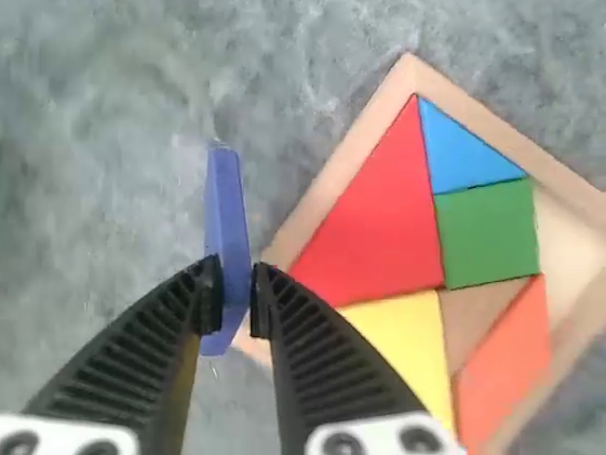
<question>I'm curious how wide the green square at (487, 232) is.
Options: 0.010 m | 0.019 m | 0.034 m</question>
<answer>0.034 m</answer>
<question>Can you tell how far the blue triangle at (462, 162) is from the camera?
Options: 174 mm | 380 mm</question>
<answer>174 mm</answer>
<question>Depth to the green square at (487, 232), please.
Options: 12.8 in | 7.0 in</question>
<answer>7.0 in</answer>
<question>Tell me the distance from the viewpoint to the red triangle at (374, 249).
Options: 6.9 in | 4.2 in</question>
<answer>6.9 in</answer>
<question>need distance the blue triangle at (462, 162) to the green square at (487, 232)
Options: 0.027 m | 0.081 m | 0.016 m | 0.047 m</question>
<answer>0.027 m</answer>
